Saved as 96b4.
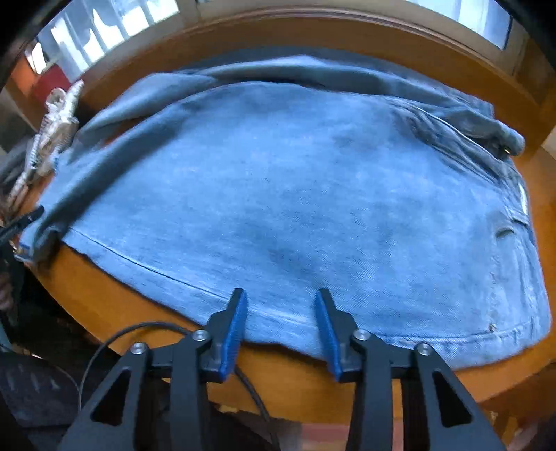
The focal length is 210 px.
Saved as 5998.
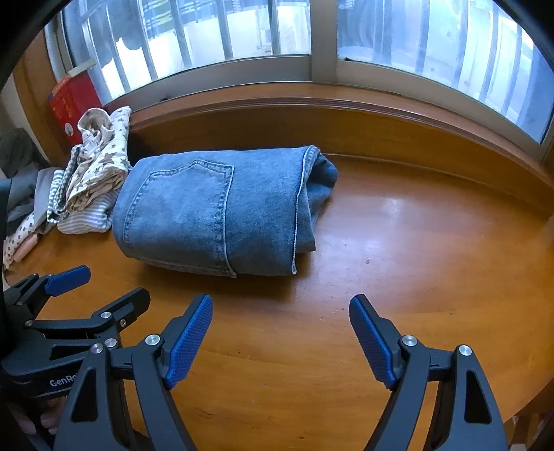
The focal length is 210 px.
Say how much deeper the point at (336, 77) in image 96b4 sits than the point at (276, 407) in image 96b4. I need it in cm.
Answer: Roughly 8.7 centimeters
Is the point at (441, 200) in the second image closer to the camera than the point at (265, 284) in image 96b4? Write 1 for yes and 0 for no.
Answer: 0
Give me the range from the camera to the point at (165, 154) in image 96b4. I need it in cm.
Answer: Roughly 16.4 centimeters
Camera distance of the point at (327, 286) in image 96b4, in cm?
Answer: Roughly 10.6 centimeters
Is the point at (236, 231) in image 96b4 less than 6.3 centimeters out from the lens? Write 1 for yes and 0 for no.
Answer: 0
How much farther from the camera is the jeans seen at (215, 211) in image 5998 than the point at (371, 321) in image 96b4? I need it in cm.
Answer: 7.6 centimeters
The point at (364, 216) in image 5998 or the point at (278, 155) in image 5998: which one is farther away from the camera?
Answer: The point at (364, 216) in image 5998
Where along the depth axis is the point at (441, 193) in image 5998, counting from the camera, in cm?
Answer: Roughly 24.8 centimeters
